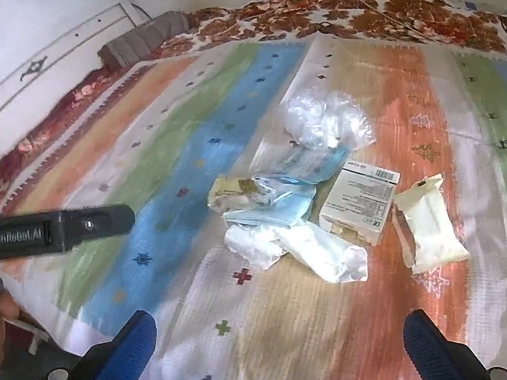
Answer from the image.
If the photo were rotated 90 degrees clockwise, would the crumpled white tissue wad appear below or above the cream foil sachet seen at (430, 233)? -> above
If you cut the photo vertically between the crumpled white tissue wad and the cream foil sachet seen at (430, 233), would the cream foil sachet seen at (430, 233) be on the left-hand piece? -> no
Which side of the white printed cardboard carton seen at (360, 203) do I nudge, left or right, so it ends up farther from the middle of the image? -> left
